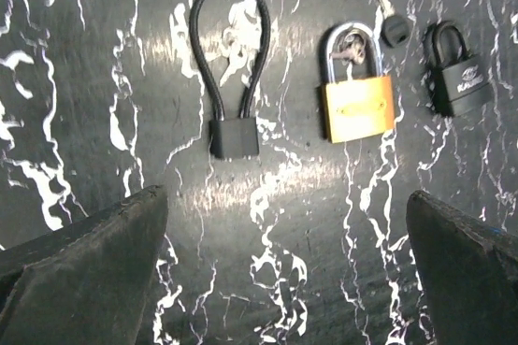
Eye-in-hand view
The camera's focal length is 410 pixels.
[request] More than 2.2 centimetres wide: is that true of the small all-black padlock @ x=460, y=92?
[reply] yep
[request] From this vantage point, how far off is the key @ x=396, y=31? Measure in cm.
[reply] roughly 37.4 centimetres
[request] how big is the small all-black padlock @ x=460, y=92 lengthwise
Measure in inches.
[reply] roughly 3.4 inches
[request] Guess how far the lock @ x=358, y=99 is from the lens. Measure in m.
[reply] roughly 0.351 metres
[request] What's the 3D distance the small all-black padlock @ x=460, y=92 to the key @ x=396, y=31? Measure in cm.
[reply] roughly 8.4 centimetres
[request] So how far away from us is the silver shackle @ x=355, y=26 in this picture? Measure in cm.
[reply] roughly 34.8 centimetres
